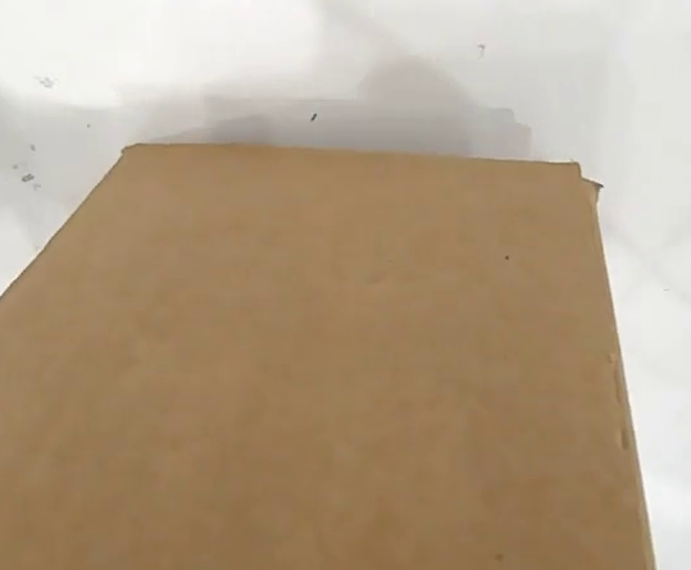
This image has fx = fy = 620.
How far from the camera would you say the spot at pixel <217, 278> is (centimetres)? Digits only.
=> 8.1
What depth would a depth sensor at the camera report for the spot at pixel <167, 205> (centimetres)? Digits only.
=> 9.2
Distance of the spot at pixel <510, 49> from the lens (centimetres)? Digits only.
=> 9.8
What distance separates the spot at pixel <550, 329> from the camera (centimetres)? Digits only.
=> 7.6
